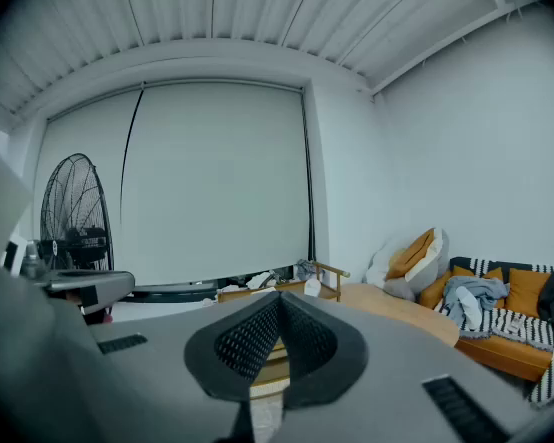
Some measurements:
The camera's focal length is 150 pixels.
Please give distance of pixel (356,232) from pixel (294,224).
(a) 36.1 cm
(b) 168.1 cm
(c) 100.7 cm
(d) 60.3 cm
d
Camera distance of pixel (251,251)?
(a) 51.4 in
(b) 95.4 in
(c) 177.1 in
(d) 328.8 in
a
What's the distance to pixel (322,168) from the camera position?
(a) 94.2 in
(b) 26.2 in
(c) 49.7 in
c
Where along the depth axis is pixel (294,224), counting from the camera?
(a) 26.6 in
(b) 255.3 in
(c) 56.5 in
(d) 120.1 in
c
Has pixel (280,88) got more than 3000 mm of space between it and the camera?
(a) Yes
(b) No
b
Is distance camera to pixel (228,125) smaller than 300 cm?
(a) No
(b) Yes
b
